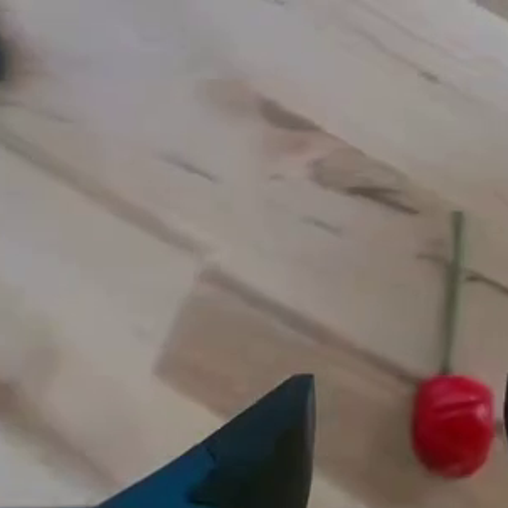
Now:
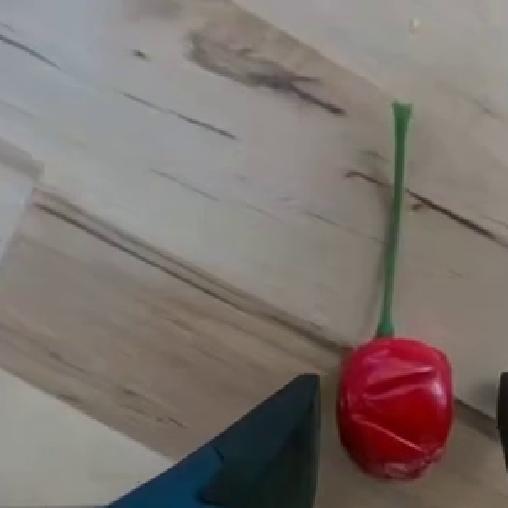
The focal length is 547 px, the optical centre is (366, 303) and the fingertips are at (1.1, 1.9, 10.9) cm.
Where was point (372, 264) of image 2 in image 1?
[436, 321]
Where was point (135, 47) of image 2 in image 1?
[274, 172]
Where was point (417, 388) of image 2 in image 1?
[470, 411]
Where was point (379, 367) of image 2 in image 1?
[441, 395]
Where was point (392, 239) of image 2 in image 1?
[452, 303]
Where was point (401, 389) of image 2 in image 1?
[457, 411]
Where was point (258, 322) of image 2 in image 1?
[355, 361]
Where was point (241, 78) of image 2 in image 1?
[343, 190]
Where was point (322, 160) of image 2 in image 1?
[401, 246]
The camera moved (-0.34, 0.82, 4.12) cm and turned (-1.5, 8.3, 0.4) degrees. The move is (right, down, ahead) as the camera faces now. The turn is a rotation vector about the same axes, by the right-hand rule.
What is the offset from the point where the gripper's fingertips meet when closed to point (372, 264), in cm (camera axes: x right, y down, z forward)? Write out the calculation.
In image 1: (436, 321)
Lens distortion: small
Without the rotation = (436, 321) rotated by (1.5, -8.3, -0.4) degrees = (356, 306)
Disparity in y = 306 - 264 = 42 px
Pixels from centre = 306 - 303 = 3 px
Depth = (focal length · move down - pixels from centre · move ahead) / disparity = (547 · 0.82 - 3 · 4.12) / 42 = (448.54 - 12.36) / 42 = 436.18 / 42 = 10.4 cm
Right of the camera = (x - centre x) · depth / focal length = (372 - 366) · 10.4 / 547 = 0.1 cm
Down from the camera = (y - centre y) · depth / focal length = (264 - 303) · 10.4 / 547 = -0.7 cm
From the fingertips = (right, down, depth) - fingertips = (0.1, -0.7, 10.4) - (1.1, 1.9, 10.9) = (-1.0, -2.6, -0.5) cm
Between the fingers? no
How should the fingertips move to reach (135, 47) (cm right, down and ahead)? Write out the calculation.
In image 1: (274, 172)
Lens distortion: small
Without the rotation = (274, 172) rotated by (1.5, -8.3, -0.4) degrees = (188, 153)
Disparity in y = 153 - 47 = 106 px
Pixels from centre = 153 - 303 = -150 px
Depth = (focal length · move down - pixels from centre · move ahead) / disparity = (547 · 0.82 - (-150) · 4.12) / 106 = (448.54 - (-618)) / 106 = 1066.54 / 106 = 10.1 cm
Right of the camera = (x - centre x) · depth / focal length = (135 - 366) · 10.1 / 547 = -4.3 cm
Down from the camera = (y - centre y) · depth / focal length = (47 - 303) · 10.1 / 547 = -4.7 cm
From the fingertips = (right, down, depth) - fingertips = (-4.3, -4.7, 10.1) - (1.1, 1.9, 10.9) = (-5.4, -6.6, -0.8) cm
Between the fingers? no
